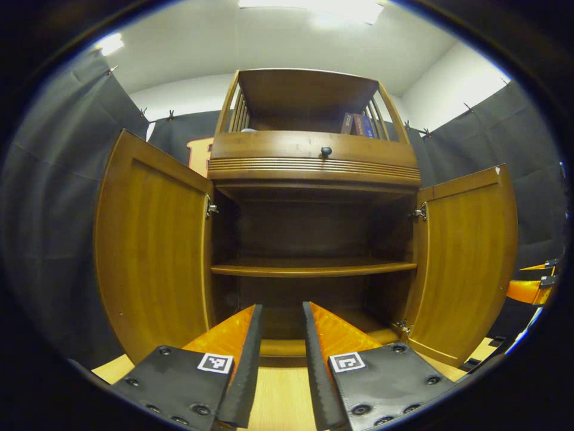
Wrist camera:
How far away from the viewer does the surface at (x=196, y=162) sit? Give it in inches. 39.7in
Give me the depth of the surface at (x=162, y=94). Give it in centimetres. 116.7cm
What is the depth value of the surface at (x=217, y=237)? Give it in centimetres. 54.0cm
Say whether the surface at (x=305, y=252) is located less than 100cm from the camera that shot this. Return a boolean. true
